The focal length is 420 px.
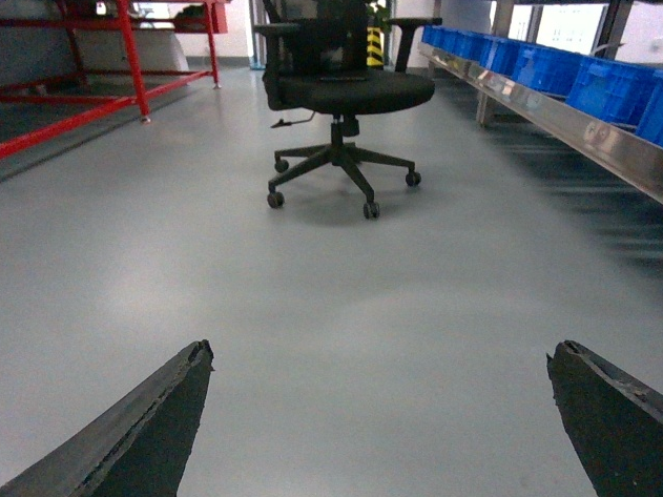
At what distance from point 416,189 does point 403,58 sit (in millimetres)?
516

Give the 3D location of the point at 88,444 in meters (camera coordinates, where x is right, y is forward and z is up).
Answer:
(-0.040, 0.069, -0.033)

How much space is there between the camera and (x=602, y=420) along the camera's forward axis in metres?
0.079

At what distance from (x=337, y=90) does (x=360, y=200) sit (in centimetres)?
45.7

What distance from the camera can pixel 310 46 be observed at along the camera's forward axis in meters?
1.605

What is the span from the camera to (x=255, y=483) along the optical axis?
0.666 meters

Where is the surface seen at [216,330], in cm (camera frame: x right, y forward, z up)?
(-26.9, 98.5, -19.3)

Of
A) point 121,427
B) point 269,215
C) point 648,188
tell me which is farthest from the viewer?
point 269,215

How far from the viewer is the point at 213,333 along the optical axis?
978mm

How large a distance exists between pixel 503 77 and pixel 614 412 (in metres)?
2.119

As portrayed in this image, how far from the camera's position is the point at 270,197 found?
1.575 metres

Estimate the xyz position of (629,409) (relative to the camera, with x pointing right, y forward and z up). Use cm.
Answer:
(5.2, 7.1, -2.8)

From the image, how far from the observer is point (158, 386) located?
8.3 cm

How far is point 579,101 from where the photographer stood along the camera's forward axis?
1.381m

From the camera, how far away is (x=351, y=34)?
66.12 inches

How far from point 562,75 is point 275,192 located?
3.810ft

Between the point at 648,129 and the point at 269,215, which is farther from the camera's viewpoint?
the point at 269,215

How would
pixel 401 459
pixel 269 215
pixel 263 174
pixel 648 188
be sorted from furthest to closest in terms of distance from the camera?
pixel 263 174 → pixel 269 215 → pixel 648 188 → pixel 401 459

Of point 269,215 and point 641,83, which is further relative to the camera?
point 269,215

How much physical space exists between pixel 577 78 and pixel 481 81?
2.705ft

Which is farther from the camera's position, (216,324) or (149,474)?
(216,324)

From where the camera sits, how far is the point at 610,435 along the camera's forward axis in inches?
3.01

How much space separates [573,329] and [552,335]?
0.211ft
